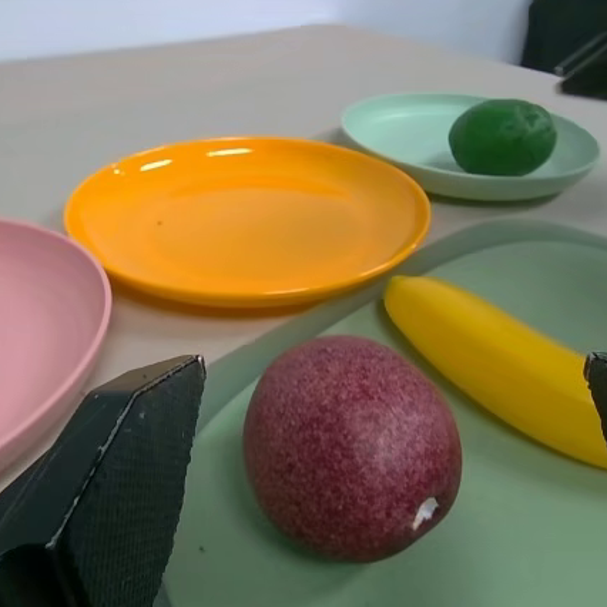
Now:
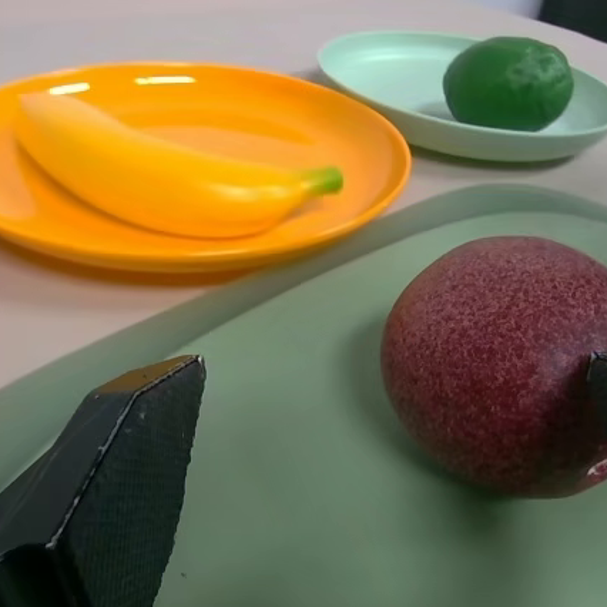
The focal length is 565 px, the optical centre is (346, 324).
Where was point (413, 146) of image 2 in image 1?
[430, 193]
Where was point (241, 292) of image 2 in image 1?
[313, 318]
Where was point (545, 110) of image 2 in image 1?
[534, 156]
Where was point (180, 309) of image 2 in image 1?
[270, 333]
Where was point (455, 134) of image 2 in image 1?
[462, 182]
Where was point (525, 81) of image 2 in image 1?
[516, 135]
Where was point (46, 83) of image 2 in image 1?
[140, 160]
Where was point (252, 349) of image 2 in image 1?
hidden
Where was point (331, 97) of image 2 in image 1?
[358, 158]
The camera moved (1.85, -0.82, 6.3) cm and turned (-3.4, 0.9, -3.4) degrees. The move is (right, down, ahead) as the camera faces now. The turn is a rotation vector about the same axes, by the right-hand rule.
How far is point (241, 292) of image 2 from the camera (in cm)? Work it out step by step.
Same point in image 1: (313, 318)
Lens distortion: small
With the camera's turn undone = (313, 318) rotated by (3.4, -0.9, 3.4) degrees = (305, 282)
Shift in x = 305 - 241 = 64 px
Pixels from centre = 305 - 346 = -41 px
Depth = (focal length * move right - pixels from centre * move ahead) / shift = (565 * 1.85 - (-41) * 6.3) / 64 = (1045.25 - (-258.3)) / 64 = 1303.55 / 64 = 20.4 cm
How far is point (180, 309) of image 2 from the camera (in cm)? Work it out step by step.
Same point in image 1: (270, 333)
Lens distortion: small
With the camera's turn undone = (270, 333) rotated by (3.4, -0.9, 3.4) degrees = (261, 295)
Shift in x = 261 - 180 = 81 px
Pixels from centre = 261 - 346 = -85 px
Depth = (focal length * move right - pixels from centre * move ahead) / shift = (565 * 1.85 - (-85) * 6.3) / 81 = (1045.25 - (-535.5)) / 81 = 1580.75 / 81 = 19.5 cm
